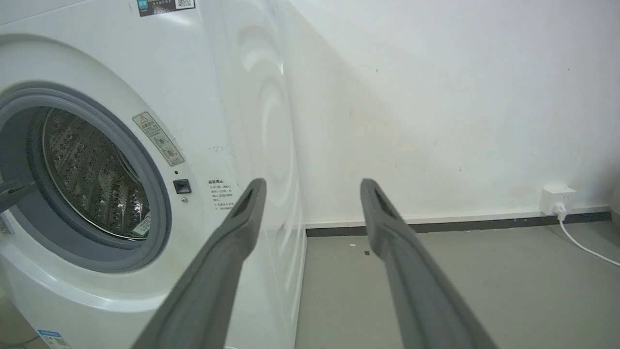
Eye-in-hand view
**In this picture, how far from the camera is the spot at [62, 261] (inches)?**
Somewhere near 17.6 in.

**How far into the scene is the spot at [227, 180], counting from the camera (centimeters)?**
It's roughly 31.9 cm from the lens.

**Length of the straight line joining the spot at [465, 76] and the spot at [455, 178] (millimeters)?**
Just about 335 mm.

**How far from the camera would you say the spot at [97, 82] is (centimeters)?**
That's 30.3 cm.

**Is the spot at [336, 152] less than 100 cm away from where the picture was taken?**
yes

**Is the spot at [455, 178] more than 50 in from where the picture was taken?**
no

